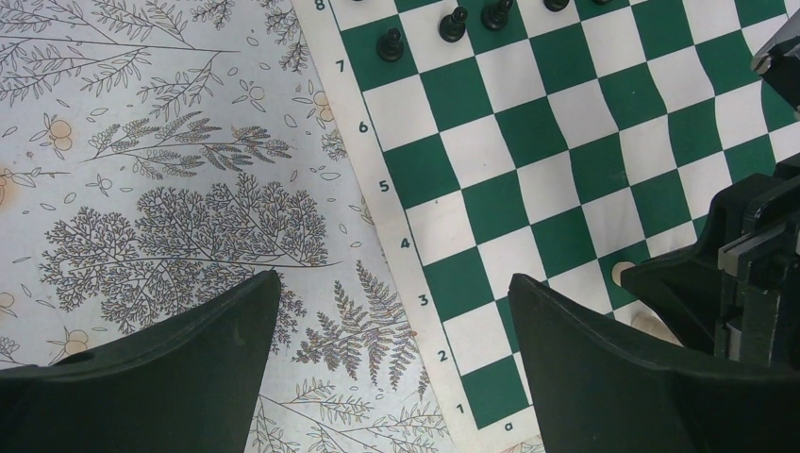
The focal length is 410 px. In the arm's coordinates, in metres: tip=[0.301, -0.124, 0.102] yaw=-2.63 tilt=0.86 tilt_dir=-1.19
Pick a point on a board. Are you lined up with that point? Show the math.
Board: at (551, 136)
Spot straight below the gripper: (373, 259)
Offset right in the picture: about 0.111 m
Offset up in the picture: about 0.077 m
Picture right, in the arm's axes = (cos(yaw), sin(yaw)) = (cos(-2.63), sin(-2.63)) = (-0.872, -0.490)
Picture up, in the arm's axes = (-sin(yaw), cos(yaw)) = (0.490, -0.872)
Move = offset right * picture right + offset up * picture up = 0.111 * (-0.872, -0.490) + 0.077 * (0.490, -0.872) = (-0.059, -0.122) m
Goal = tip + move = (0.301, -0.124) + (-0.059, -0.122) = (0.242, -0.246) m
Distance to move = sqrt((-0.059)^2 + (-0.122)^2) = 0.136 m
Lined up (within 0.02 m)? 0.136 >= 0.02, so no
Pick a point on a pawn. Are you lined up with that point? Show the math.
Pawn: at (451, 25)
Spot straight below the gripper: (373, 259)
Offset right in the picture: about 0.043 m
Offset up in the picture: about 0.138 m
Picture right, in the arm's axes = (cos(yaw), sin(yaw)) = (cos(-2.63), sin(-2.63)) = (-0.872, -0.490)
Picture up, in the arm's axes = (-sin(yaw), cos(yaw)) = (0.490, -0.872)
Move = offset right * picture right + offset up * picture up = 0.043 * (-0.872, -0.490) + 0.138 * (0.490, -0.872) = (0.030, -0.141) m
Goal = tip + move = (0.301, -0.124) + (0.030, -0.141) = (0.331, -0.265) m
Distance to move = sqrt(0.030^2 + (-0.141)^2) = 0.144 m
Lined up (within 0.02 m)? 0.144 >= 0.02, so no
